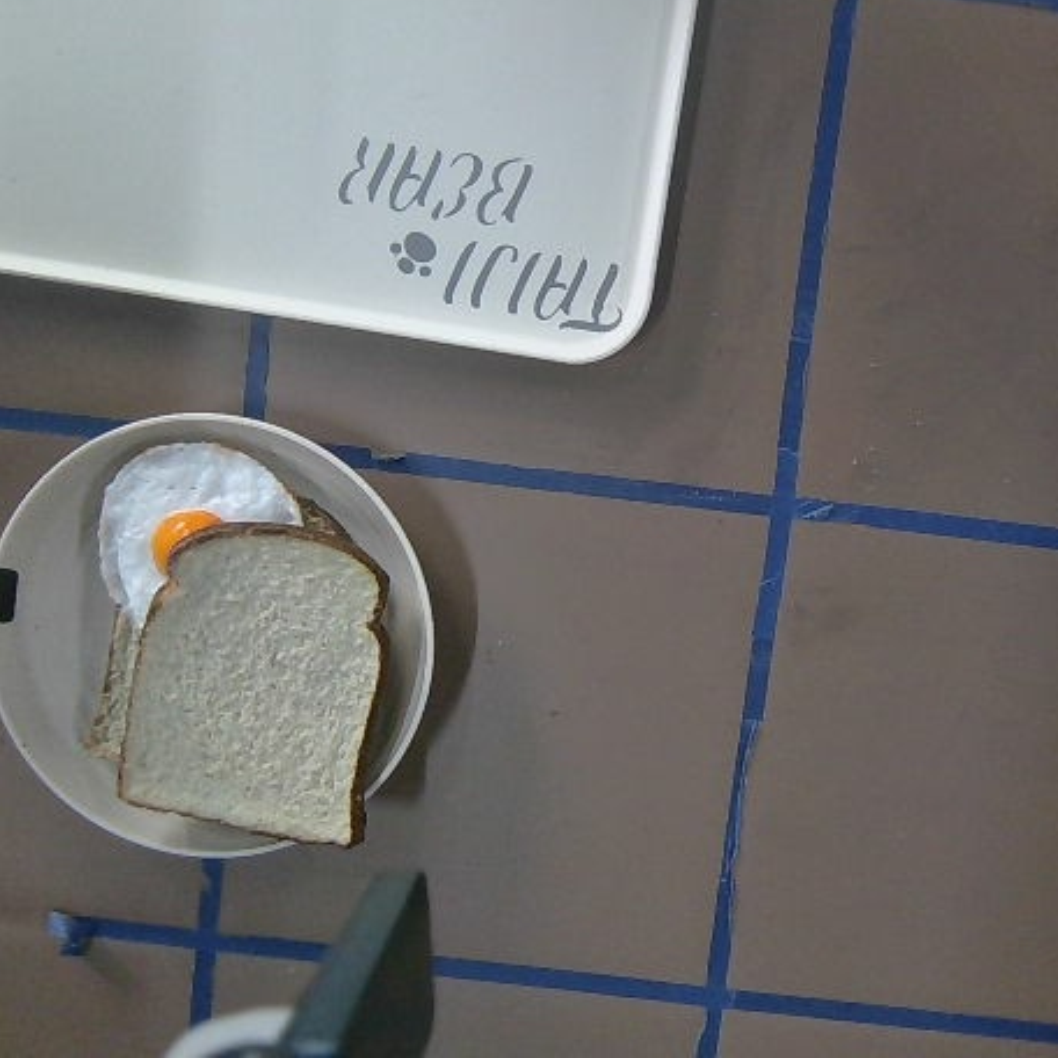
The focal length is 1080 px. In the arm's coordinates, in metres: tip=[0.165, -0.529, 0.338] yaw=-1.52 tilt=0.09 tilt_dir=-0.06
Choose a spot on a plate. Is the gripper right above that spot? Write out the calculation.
Plate: at (45, 657)
Spot straight below the gripper: (693, 608)
Gap right in the image ≈ -0.294 m
Gap up in the image ≈ -0.014 m
Image right, in the arm's axes = (cos(yaw), sin(yaw)) = (cos(-1.52), sin(-1.52)) = (0.051, -0.999)
Image up, in the arm's axes = (-sin(yaw), cos(yaw)) = (0.999, 0.051)
Move = gap right × image right + gap up × image up = -0.294 × (0.051, -0.999) + (-0.014) × (0.999, 0.051) = (-0.029, 0.293) m
New position = tip + move = (0.165, -0.529) + (-0.029, 0.293) = (0.136, -0.236) m
Distance to move = √((-0.029)² + 0.293²) = 0.294 m
Lined up (within 0.02 m)? 0.294 ≥ 0.02, so no
